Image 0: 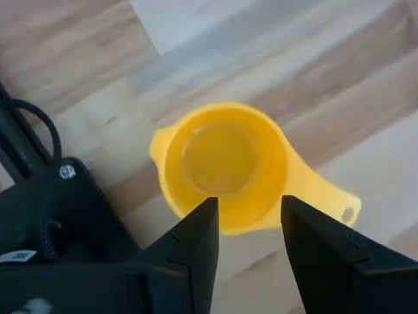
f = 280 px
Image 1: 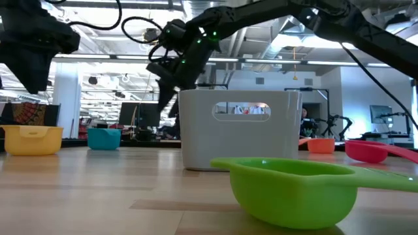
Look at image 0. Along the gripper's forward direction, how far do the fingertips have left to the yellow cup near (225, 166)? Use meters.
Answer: About 0.10 metres along the axis.
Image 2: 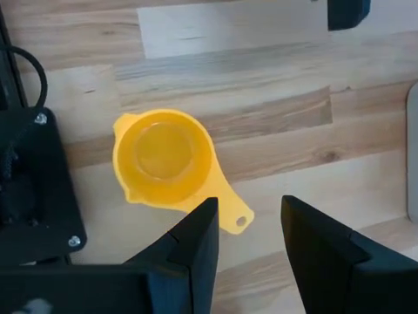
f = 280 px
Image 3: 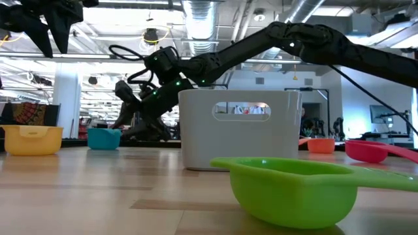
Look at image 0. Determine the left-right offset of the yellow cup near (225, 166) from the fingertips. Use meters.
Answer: Just about 0.01 metres left.
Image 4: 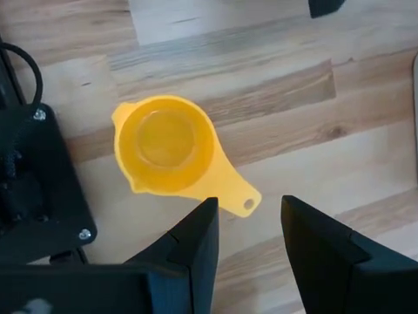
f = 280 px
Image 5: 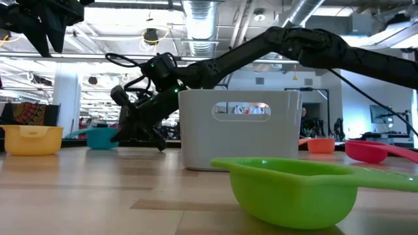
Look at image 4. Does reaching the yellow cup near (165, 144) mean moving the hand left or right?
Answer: Hmm, left.
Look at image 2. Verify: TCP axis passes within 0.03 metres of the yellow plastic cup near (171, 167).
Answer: no
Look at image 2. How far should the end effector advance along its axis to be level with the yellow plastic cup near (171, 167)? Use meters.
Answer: Something like 0.16 metres.
